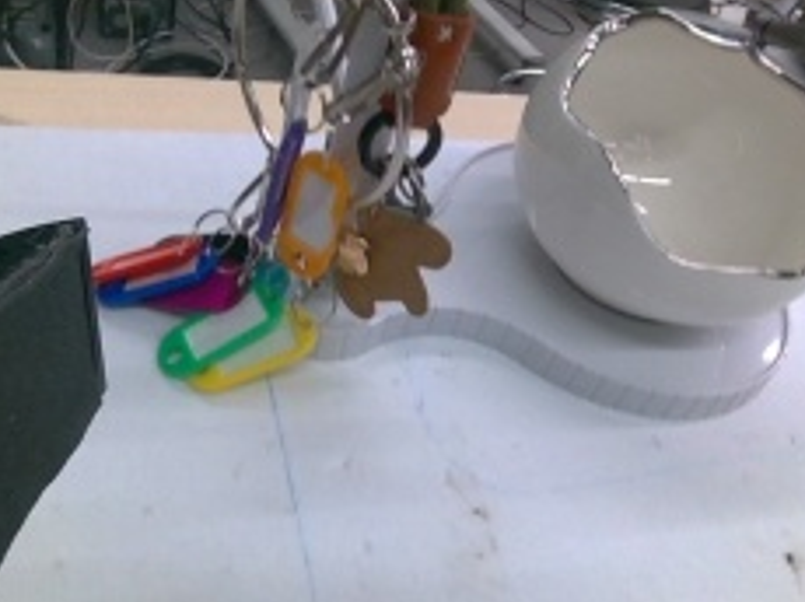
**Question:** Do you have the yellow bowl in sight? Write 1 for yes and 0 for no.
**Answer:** 0

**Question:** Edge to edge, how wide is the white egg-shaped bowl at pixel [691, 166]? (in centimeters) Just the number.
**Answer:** 12.8

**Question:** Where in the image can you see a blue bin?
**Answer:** No blue bin in view.

